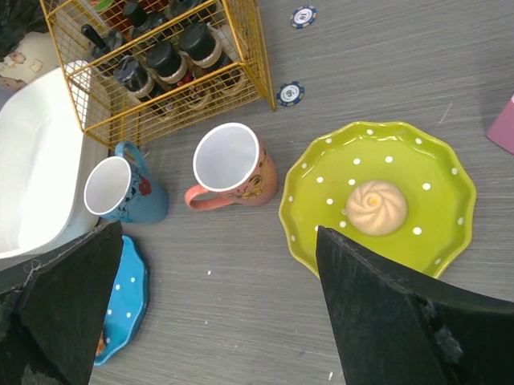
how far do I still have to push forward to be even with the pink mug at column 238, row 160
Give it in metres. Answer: It's 0.218 m.
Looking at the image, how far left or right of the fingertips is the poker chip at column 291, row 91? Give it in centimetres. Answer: It comes to 9.7 cm to the right.
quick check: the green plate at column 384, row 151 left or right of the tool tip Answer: Right!
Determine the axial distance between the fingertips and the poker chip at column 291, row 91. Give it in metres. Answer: 0.340 m.
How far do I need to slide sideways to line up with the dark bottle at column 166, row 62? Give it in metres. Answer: Maybe 0.070 m to the left.
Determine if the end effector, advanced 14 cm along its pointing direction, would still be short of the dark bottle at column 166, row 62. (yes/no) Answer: yes
